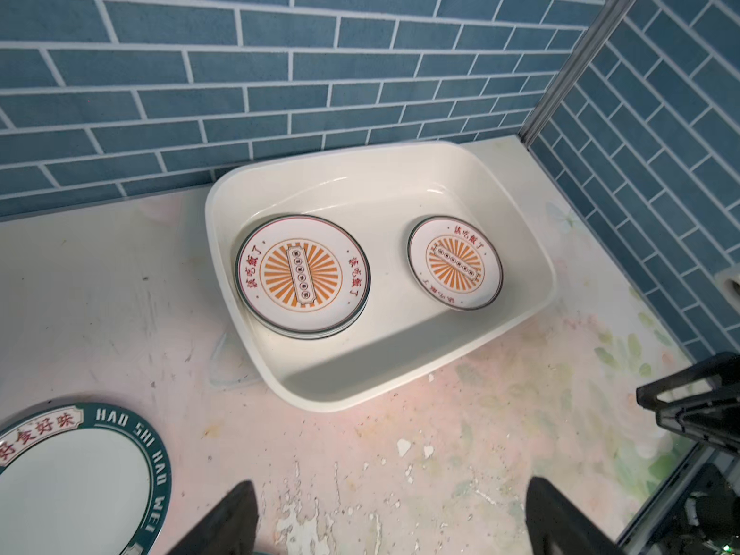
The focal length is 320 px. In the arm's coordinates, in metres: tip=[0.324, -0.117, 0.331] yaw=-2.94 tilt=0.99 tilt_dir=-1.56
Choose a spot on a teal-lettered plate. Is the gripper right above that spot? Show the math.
Teal-lettered plate: pixel (60, 494)
Spot straight below the gripper: (308, 495)
Error right in the image: about -0.236 m
Error up in the image: about 0.003 m
Image right, in the arm's axes = (cos(yaw), sin(yaw)) = (cos(-2.94), sin(-2.94)) = (-0.980, -0.200)
Image up, in the arm's axes = (-sin(yaw), cos(yaw)) = (0.200, -0.980)
Move = error right * image right + error up * image up = -0.236 * (-0.980, -0.200) + 0.003 * (0.200, -0.980) = (0.232, 0.044) m
Goal = tip + move = (0.324, -0.117) + (0.232, 0.044) = (0.556, -0.073) m
Length of the move = sqrt(0.232^2 + 0.044^2) = 0.236 m
Lined up (within 0.02 m)? 0.236 >= 0.02, so no
